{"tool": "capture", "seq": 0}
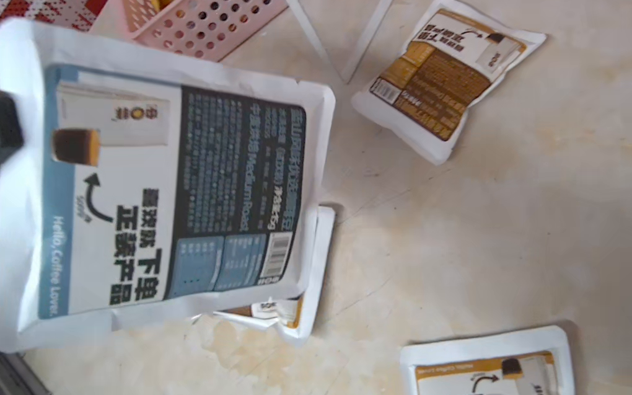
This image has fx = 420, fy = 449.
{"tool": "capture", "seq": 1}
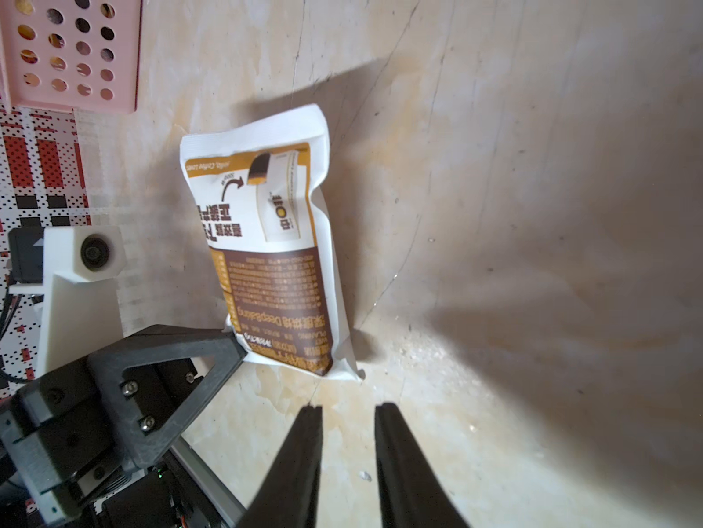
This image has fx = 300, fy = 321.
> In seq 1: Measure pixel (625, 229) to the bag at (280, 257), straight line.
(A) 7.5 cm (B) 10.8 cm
(B)
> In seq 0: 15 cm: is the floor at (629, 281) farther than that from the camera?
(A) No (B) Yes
(B)
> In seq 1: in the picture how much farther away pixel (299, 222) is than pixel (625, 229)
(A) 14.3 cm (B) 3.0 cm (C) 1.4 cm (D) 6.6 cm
(B)
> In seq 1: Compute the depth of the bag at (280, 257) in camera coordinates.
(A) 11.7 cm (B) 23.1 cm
(A)
